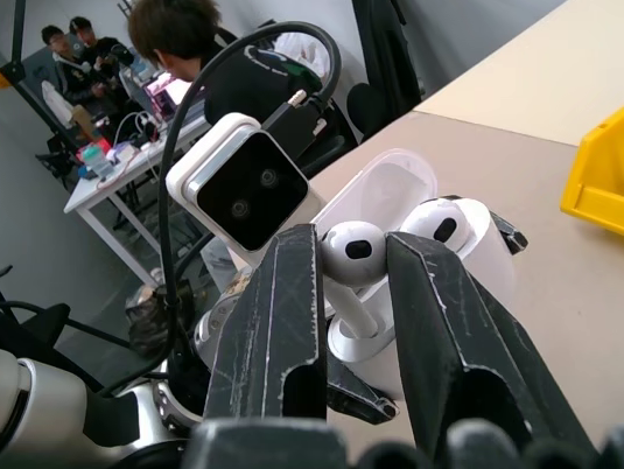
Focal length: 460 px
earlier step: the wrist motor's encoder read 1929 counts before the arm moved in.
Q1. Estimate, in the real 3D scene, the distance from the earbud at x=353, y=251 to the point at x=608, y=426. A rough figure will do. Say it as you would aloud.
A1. Two hundred fifty-two millimetres.

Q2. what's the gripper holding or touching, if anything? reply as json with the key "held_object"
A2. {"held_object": "white earbud"}

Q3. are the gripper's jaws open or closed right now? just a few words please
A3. mostly closed, with a small gap

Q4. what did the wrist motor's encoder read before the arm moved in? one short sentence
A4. it read 1929 counts.

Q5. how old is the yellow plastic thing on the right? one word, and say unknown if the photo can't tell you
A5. unknown

